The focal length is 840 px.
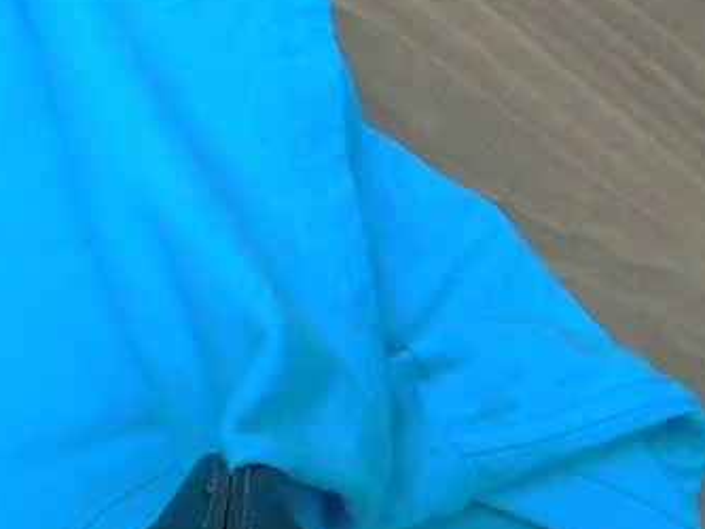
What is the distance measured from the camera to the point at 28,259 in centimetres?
21.8

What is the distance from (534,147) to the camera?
0.810 feet

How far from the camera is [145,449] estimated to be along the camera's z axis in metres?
0.207

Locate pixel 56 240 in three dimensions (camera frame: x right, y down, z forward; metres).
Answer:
(-0.080, -0.007, 0.221)

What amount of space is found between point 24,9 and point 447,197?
0.131 meters

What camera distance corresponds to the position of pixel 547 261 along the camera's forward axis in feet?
0.779

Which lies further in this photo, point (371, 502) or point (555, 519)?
point (555, 519)

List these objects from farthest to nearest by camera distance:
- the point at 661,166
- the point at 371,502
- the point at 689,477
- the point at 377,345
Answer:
the point at 661,166
the point at 689,477
the point at 377,345
the point at 371,502

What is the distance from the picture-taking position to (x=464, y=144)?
9.63 inches

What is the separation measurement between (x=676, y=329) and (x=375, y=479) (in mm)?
105

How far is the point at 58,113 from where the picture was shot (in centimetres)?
23.1

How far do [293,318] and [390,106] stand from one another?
0.086m

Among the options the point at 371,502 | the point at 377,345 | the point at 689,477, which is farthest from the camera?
the point at 689,477

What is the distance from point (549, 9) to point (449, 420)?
0.423ft

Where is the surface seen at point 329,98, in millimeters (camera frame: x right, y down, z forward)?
(-6, -41, 219)

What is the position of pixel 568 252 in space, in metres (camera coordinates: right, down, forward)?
(0.059, -0.002, 0.239)

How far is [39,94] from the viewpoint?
232 mm

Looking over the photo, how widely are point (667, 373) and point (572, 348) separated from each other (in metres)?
0.036

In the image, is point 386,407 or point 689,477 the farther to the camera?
point 689,477

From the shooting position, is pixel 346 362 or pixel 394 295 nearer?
pixel 346 362

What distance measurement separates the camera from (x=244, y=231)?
7.81 inches

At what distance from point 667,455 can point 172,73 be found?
0.517 feet

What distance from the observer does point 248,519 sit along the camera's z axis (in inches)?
4.10
